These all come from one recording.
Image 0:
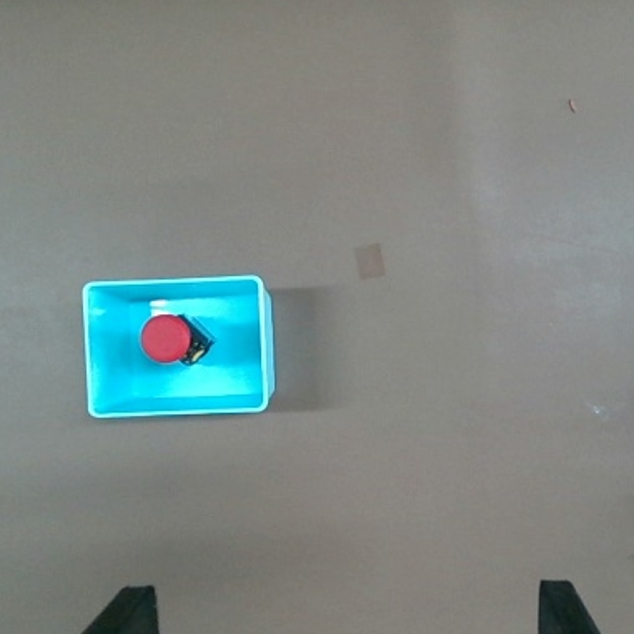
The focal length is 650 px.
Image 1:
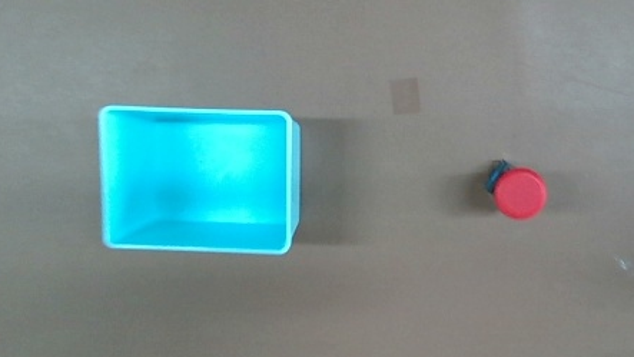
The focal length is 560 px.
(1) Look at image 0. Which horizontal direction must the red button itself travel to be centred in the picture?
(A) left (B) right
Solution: (B)
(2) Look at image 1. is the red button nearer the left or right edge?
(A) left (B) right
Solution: (B)
